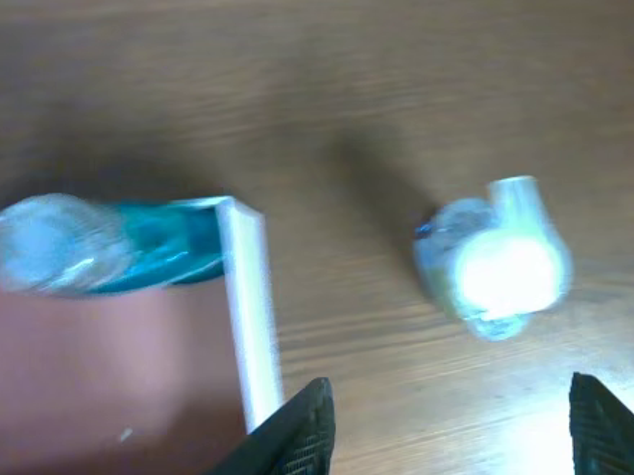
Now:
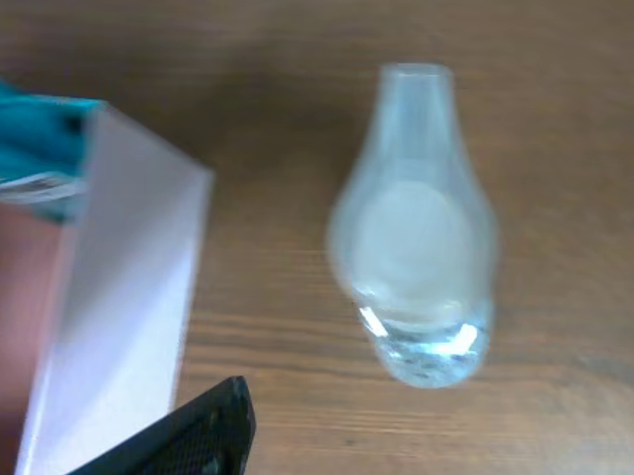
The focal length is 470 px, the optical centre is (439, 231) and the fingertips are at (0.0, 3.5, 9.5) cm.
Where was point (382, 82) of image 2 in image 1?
[379, 116]
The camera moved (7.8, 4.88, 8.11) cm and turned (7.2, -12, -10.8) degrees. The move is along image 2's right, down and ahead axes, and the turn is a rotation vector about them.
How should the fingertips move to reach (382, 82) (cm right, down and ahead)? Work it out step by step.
Same point in image 1: (379, 116)
Lens distortion: small
Corrected for the turn = (379, 116) rotated by (-7.2, 12, 10.8) degrees = (494, 177)
Parallax in x = 494 − 382 = 112 px
Pixels from centre = 494 − 439 = 55 px
Depth = (focal length × move right − pixels from centre × move ahead) / parallax = (470 × 7.8 − 55 × 8.11) / 112 = (3666 − 446.05) / 112 = 3219.95 / 112 = 28.7 cm
Right of the camera = (x − centre x) × depth / focal length = (382 − 439) × 28.7 / 470 = -3.5 cm
Down from the camera = (y − centre y) × depth / focal length = (82 − 231) × 28.7 / 470 = -9.1 cm
Offset = (right, down, depth) − fingertips = (-3.5, -9.1, 28.7) − (0.0, 3.5, 9.5) = (-3.5, -12.6, 19.2) cm
Between the fingers? no
